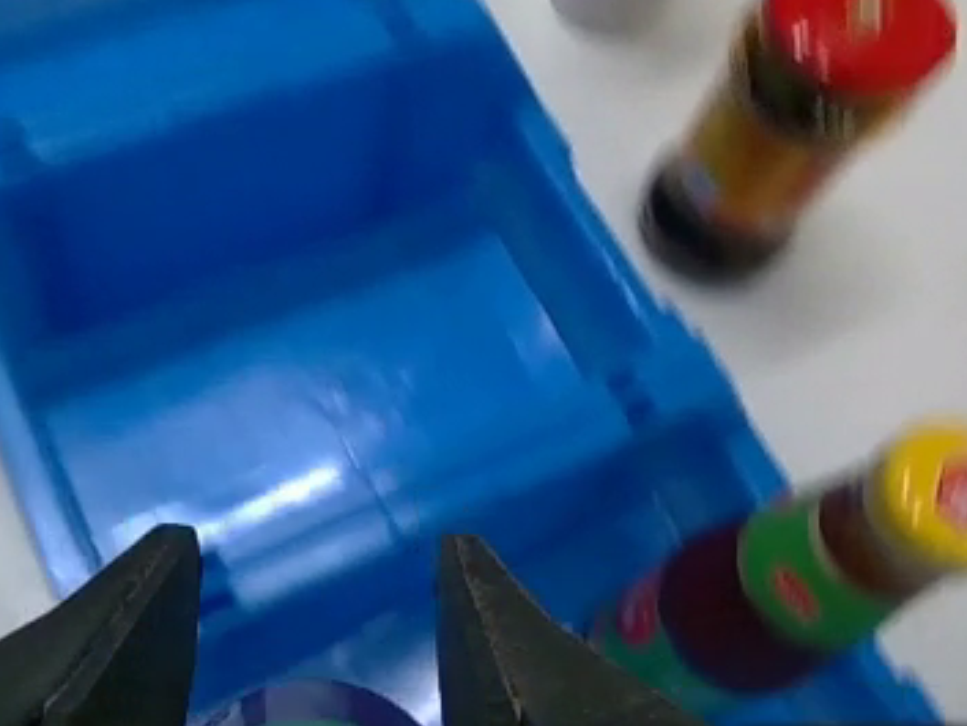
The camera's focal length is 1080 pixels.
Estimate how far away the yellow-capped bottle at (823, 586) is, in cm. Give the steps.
Physical size ≈ 3.9 cm
Endpoints: (782, 503), (853, 645)
Size in the image = √((853 - 782)² + (645 - 503)²) = 159 px
Depth = focal length · physical size / size in the image = 1080 · 3.9 / 159 = 26.5 cm
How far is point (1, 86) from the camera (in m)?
0.46
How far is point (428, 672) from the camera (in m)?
0.39
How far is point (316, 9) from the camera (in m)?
0.50
